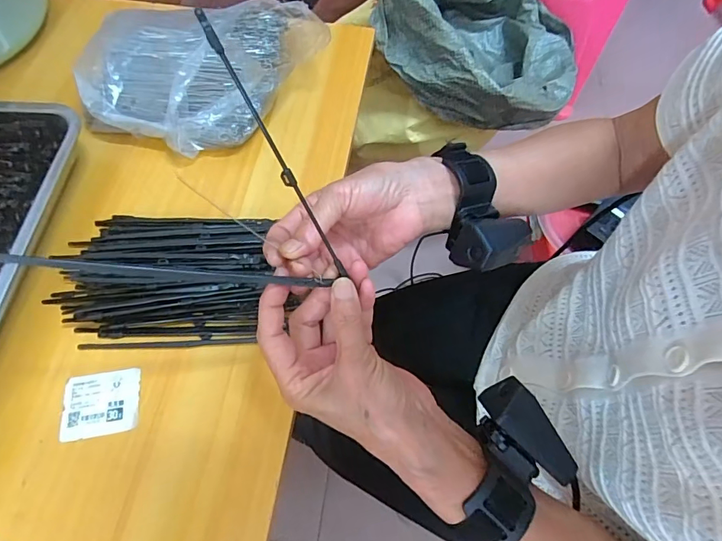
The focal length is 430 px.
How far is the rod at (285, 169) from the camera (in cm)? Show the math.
Endpoints: (195, 9), (342, 277)
Actual span ≈ 17.1 cm
Span in pixels = √((342 - 195)² + (277 - 9)²) = 306 px
Depth = focal length · actual span / span in pixels = 430 · 17.1 / 306 = 24.0 cm
